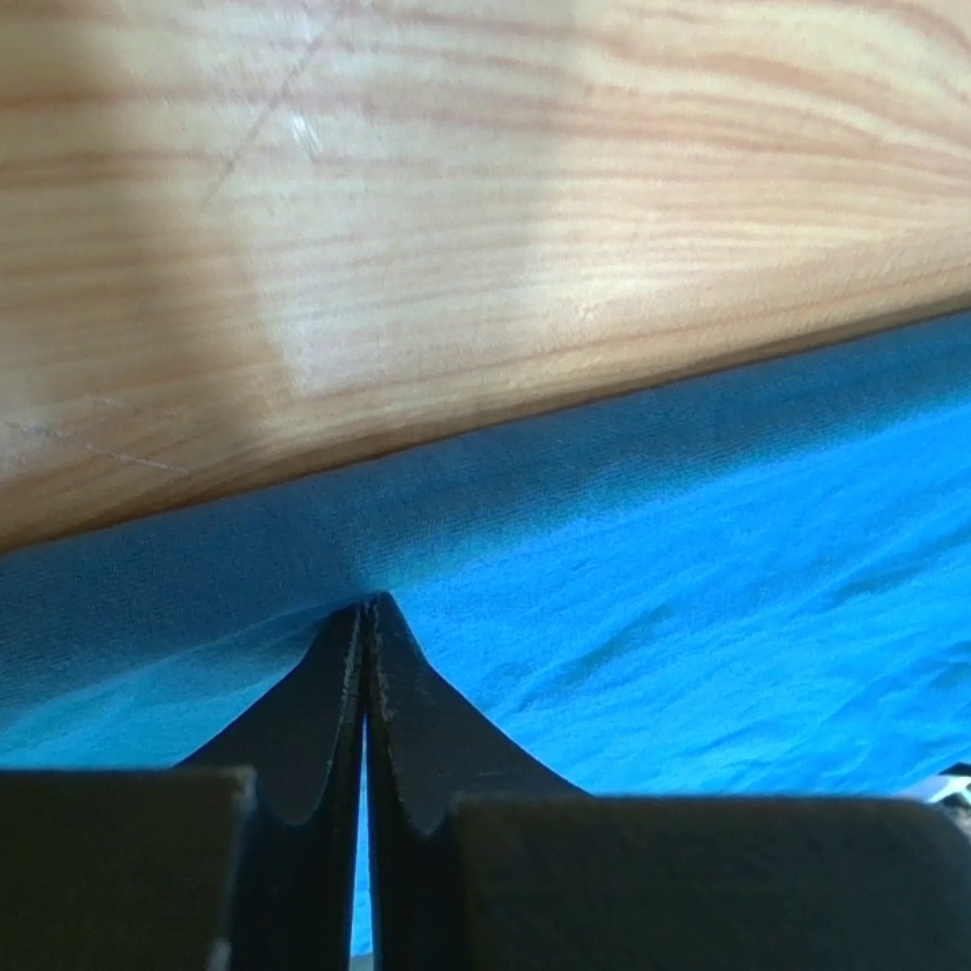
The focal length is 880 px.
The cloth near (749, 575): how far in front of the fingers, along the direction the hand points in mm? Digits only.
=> 31
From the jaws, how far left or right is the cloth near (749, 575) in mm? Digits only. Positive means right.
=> 85
